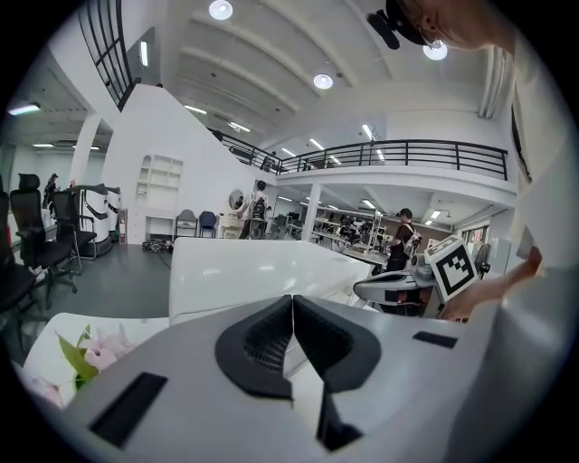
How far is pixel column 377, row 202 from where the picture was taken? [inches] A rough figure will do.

200 in

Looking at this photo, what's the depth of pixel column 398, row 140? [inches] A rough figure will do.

103 in

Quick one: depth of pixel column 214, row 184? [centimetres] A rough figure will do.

319 cm

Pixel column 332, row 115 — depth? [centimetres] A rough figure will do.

425 cm

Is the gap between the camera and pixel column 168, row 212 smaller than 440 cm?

Yes

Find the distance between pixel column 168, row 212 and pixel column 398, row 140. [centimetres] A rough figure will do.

593 cm

